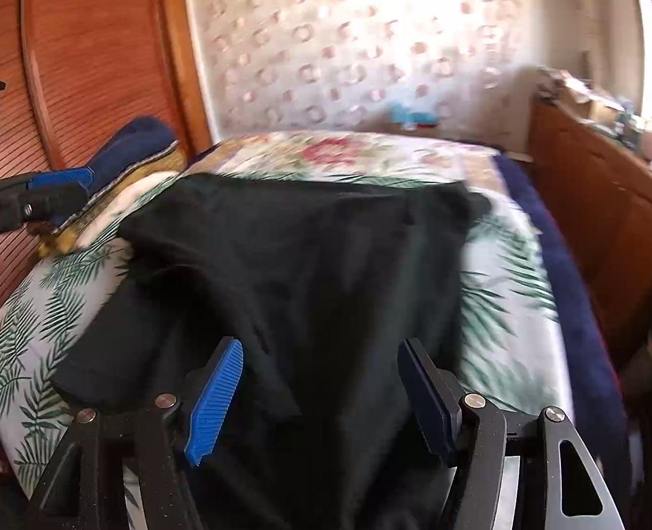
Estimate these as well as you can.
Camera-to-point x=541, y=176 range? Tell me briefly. I'd say 1.369m.
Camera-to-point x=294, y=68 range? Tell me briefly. I'd say 1.647m.
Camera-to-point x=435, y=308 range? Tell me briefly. I'd say 0.194m.
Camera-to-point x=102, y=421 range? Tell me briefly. I'd say 0.059m.
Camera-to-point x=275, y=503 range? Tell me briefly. I'd say 0.106m.
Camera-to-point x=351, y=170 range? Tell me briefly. I'd say 1.019m.
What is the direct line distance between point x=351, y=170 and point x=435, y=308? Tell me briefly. Around 0.903m, point to point.
